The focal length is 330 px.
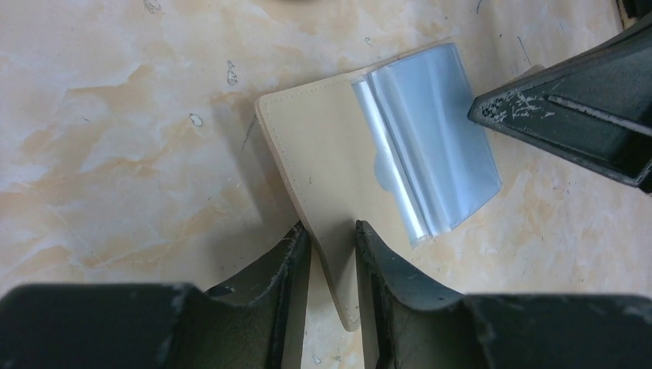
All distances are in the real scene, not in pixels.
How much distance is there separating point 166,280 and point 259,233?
40 mm

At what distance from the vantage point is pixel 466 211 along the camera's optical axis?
0.200 m

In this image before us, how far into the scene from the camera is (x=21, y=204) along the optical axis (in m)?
0.106

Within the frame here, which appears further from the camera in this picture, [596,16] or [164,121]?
[596,16]

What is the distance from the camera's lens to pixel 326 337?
0.156 m

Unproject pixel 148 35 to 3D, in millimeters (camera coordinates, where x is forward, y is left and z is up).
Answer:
(126, 70, 57)

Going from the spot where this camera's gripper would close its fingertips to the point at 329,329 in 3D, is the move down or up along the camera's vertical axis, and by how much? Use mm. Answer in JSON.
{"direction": "down", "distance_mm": 50}

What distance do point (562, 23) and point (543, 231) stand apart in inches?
7.15

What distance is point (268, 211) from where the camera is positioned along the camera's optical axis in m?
0.146

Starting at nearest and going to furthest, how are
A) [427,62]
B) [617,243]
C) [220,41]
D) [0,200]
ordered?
1. [0,200]
2. [220,41]
3. [427,62]
4. [617,243]

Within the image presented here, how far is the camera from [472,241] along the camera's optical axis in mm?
211

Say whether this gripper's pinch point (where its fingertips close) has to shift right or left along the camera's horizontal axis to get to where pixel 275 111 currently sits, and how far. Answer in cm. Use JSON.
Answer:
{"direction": "left", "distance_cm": 2.3}

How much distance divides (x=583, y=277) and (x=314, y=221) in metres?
0.264

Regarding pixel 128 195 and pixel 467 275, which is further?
pixel 467 275

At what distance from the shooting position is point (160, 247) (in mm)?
124

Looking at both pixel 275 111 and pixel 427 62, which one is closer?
pixel 275 111

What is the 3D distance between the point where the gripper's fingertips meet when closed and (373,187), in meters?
0.032

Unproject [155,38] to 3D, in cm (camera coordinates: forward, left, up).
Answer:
(12.8, 6.8, 5.7)

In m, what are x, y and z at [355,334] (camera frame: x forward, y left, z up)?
(0.164, -0.012, -0.075)

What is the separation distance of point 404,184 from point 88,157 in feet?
0.462

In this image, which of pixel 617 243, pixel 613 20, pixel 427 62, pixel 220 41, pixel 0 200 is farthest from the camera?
pixel 613 20

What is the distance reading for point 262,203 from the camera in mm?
145

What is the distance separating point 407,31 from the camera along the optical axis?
0.193 m

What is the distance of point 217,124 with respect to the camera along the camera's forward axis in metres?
0.137

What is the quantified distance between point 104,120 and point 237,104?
4.9 cm

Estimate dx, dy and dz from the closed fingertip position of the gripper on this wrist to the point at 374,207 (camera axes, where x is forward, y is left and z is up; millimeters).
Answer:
(18, -22, 8)
